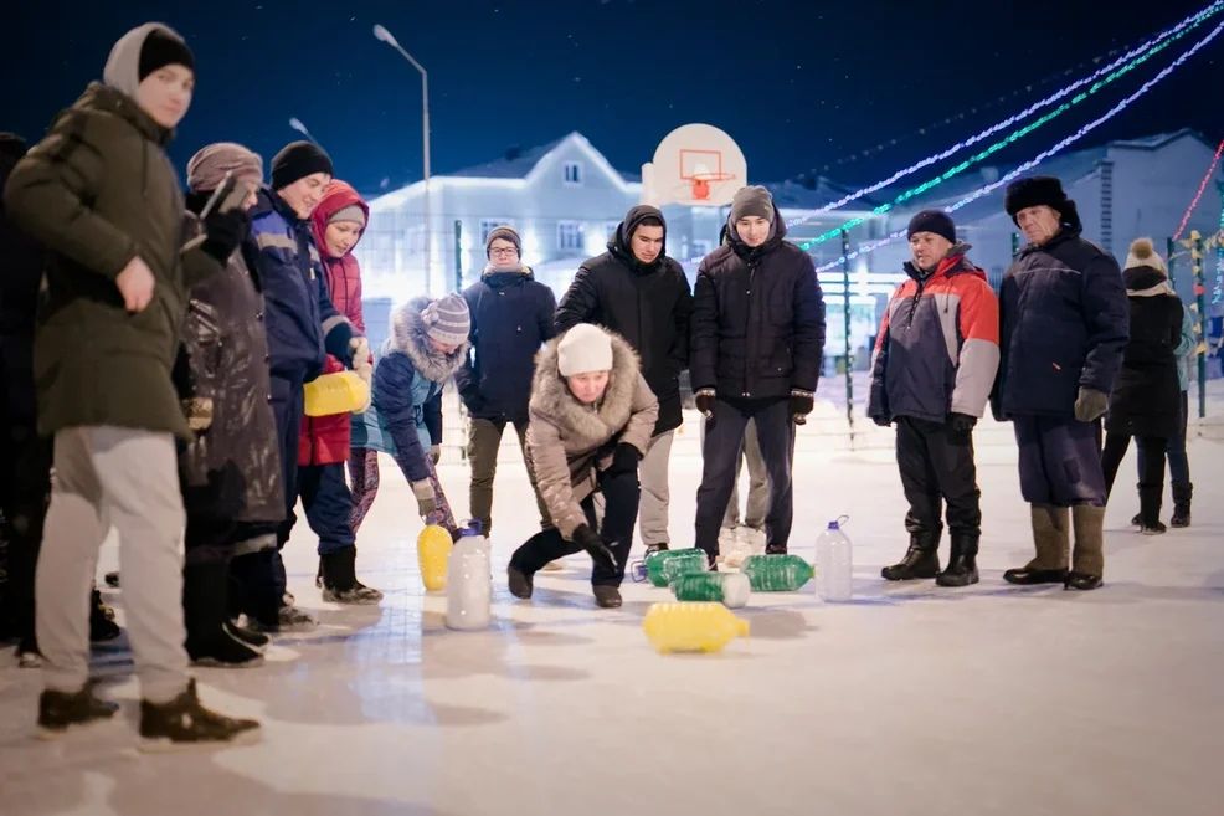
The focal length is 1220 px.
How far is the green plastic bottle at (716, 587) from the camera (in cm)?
479.7
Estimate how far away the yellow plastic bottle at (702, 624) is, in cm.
395.9
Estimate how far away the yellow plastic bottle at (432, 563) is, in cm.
537.5
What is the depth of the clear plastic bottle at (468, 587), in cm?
446.1
